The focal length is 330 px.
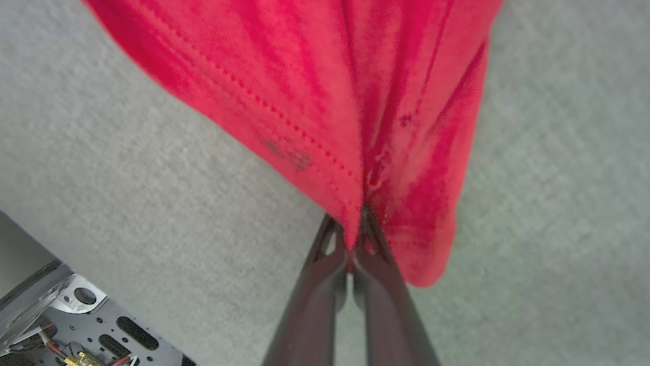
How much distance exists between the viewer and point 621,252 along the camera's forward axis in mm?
90

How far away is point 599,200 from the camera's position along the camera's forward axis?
8.7 centimetres

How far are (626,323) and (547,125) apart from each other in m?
0.077

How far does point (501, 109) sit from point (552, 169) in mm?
23

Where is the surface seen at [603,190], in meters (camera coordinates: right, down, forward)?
(0.078, 0.002, 0.085)

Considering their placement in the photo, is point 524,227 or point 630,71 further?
point 524,227

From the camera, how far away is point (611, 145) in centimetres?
8.0

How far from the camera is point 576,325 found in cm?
10.3

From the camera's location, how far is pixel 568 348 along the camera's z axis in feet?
0.353

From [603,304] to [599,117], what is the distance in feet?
0.208

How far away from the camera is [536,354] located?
11.1 centimetres

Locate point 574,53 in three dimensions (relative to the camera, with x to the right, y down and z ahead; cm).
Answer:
(5.9, -3.1, 7.3)

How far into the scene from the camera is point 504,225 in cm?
9.3

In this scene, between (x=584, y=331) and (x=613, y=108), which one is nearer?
(x=613, y=108)

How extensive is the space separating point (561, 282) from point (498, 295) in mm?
20

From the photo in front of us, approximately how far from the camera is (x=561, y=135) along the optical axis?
82 mm

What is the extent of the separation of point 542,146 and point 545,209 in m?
0.020

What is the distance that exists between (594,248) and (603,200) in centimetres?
1.6

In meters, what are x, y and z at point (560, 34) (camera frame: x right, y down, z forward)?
(0.054, -0.034, 0.072)

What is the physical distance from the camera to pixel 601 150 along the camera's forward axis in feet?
0.267

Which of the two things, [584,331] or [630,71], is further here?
[584,331]
